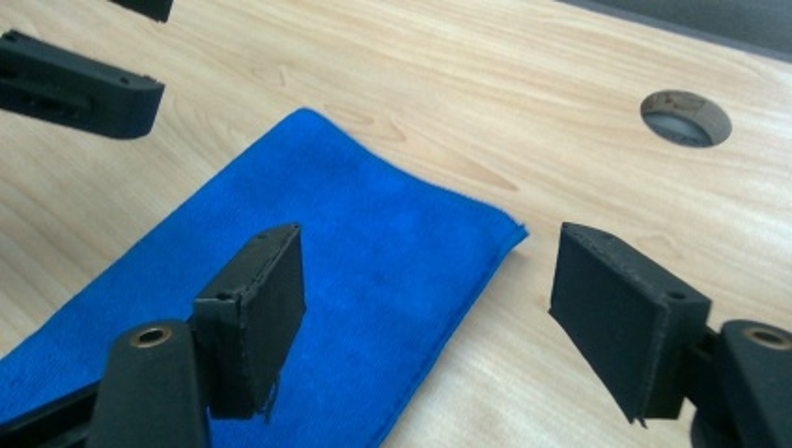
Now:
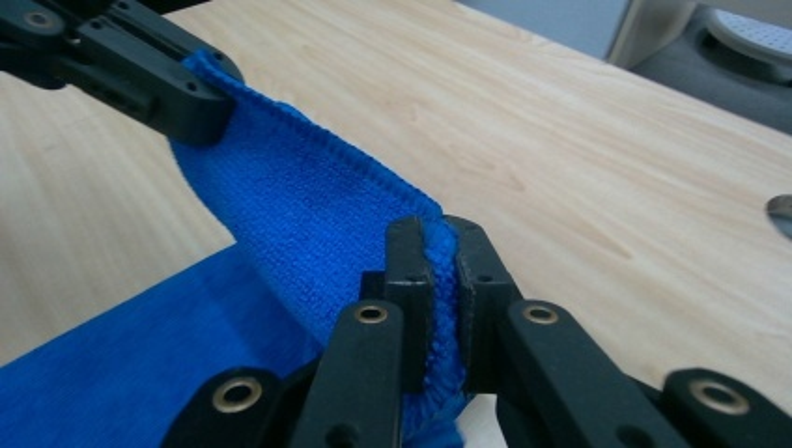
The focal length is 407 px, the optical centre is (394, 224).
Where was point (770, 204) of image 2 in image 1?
[644, 104]
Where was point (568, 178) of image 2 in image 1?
[450, 117]
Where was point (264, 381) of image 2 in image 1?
on the gripper
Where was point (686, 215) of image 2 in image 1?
[568, 132]
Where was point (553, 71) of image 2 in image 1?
[427, 0]
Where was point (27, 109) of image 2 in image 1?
out of view
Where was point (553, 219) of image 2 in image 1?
[438, 165]
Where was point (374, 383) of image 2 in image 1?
on the gripper
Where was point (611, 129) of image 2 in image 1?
[490, 54]
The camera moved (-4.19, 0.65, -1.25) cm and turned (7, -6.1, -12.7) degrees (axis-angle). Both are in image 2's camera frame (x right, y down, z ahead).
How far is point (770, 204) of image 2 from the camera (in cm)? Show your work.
Same point in image 1: (644, 104)
Lens distortion: small
Without the rotation = (644, 104) rotated by (-7, 6.1, 12.7) degrees = (718, 214)
Parallax in x = 718 − 770 = -52 px
Pixels from centre = 718 − 394 = 324 px
Depth = (focal length × move right − pixels from centre × move ahead) / parallax = (407 × (-4.19) − 324 × (-1.25)) / (-52) = (-1705.33 − (-405)) / (-52) = -1300.33 / (-52) = 25.0 cm
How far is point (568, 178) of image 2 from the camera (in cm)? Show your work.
Same point in image 1: (450, 117)
Lens distortion: small
Without the rotation = (450, 117) rotated by (-7, 6.1, 12.7) degrees = (510, 186)
Parallax in x = 510 − 568 = -58 px
Pixels from centre = 510 − 394 = 116 px
Depth = (focal length × move right − pixels from centre × move ahead) / parallax = (407 × (-4.19) − 116 × (-1.25)) / (-58) = (-1705.33 − (-145)) / (-58) = -1560.33 / (-58) = 26.9 cm
